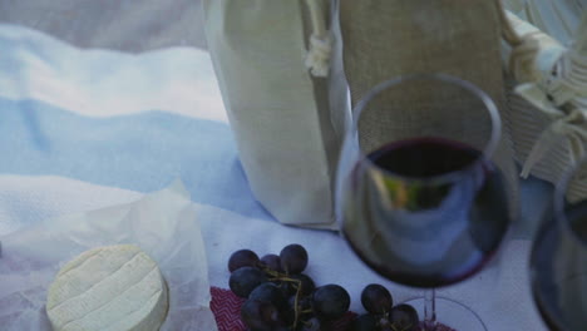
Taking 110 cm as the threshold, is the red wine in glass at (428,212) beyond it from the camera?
No.
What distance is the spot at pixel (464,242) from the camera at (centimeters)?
Approx. 64.5 cm.
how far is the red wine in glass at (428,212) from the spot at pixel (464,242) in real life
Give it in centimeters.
Approx. 3.2 cm.
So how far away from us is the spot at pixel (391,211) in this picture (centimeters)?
Approx. 63.6 cm.
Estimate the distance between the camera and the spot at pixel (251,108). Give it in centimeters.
Approx. 84.2 cm.
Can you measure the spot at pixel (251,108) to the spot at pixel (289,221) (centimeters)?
Approx. 11.7 cm.
